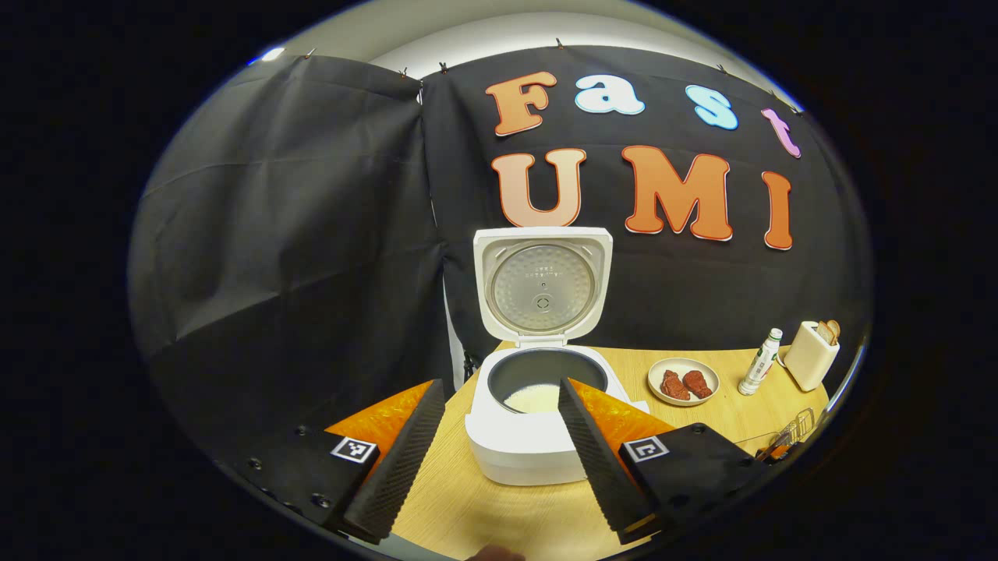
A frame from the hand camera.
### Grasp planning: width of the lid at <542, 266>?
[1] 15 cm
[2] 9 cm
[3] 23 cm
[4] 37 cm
3

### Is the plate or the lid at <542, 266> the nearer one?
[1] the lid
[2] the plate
1

